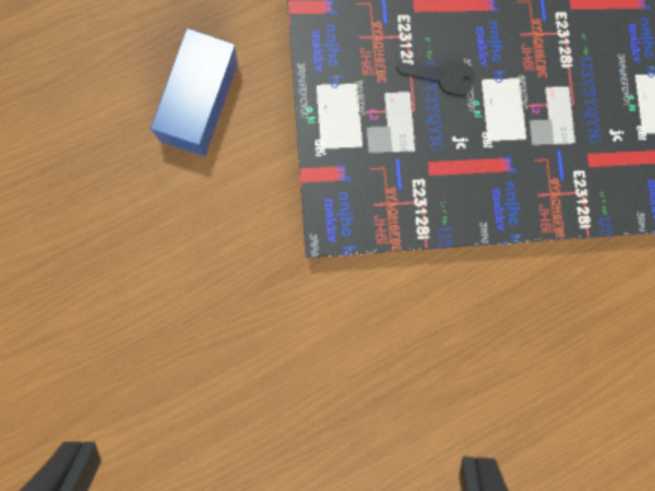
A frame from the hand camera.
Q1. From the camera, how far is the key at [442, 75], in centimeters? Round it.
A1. about 32 cm

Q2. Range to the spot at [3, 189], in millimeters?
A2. about 316 mm

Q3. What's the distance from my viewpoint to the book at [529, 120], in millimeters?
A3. about 326 mm

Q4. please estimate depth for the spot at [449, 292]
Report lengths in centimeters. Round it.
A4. about 33 cm

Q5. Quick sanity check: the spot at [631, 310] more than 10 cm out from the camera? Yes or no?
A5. yes

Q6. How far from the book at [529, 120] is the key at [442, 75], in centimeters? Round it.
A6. about 6 cm

